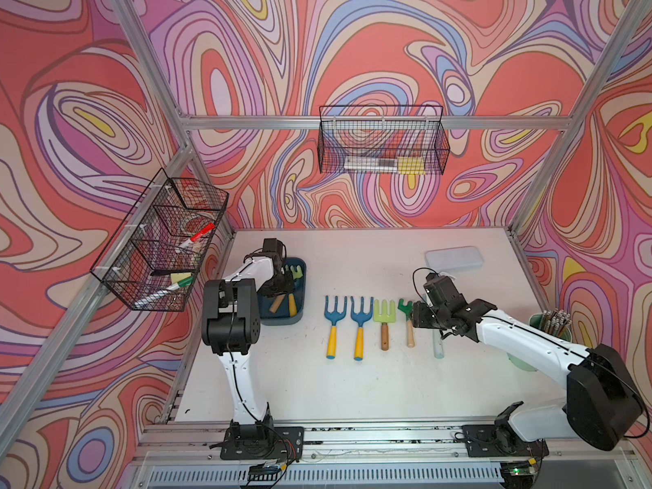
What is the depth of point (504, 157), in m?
1.027
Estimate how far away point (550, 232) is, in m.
1.051
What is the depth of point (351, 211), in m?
1.212
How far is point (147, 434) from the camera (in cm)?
78.1
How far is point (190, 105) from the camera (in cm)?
88.3
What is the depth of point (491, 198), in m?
1.166
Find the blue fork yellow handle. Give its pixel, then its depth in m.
(360, 317), 0.977 m
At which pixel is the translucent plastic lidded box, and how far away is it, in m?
(451, 258), 1.106 m
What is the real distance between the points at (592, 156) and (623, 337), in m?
0.501
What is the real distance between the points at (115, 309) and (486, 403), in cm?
97.4
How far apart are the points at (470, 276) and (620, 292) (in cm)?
41.2
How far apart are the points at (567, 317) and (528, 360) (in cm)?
35.2
